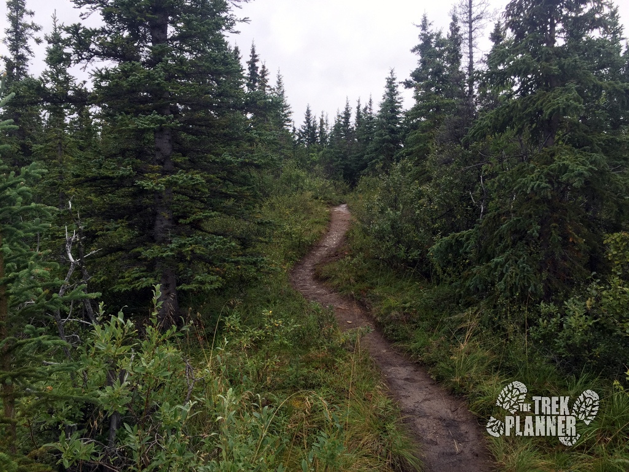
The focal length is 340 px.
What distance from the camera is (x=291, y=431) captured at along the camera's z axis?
14.5 ft

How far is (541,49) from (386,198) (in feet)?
22.8

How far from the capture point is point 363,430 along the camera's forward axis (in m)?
4.53

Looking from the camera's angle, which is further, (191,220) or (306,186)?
(306,186)

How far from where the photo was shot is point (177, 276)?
26.7 ft

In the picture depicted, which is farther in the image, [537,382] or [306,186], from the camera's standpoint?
[306,186]

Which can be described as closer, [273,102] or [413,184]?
[273,102]

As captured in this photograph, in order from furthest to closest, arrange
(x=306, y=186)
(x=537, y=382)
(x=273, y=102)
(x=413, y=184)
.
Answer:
(x=306, y=186) > (x=413, y=184) > (x=273, y=102) > (x=537, y=382)

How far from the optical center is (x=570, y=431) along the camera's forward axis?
4363 millimetres

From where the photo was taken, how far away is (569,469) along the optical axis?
153 inches

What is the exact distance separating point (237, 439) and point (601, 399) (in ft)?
16.0

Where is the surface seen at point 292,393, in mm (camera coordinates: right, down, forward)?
(-345, 2492, 5398)

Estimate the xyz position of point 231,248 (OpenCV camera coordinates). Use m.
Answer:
(-1.94, 0.30, 8.02)

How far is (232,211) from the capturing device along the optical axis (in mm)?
8094

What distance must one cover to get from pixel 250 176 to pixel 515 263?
6.08 meters

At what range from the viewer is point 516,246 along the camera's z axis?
22.0 ft

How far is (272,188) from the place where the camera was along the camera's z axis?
2061 centimetres

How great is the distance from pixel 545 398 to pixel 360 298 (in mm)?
5518

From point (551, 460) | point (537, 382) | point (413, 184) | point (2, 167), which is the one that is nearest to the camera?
point (2, 167)

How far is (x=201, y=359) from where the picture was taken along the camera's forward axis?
6.31m

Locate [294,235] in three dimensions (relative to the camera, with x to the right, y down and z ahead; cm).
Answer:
(-92, -4, 1579)

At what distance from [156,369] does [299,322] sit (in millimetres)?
5060

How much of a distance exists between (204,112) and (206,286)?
4.37 m
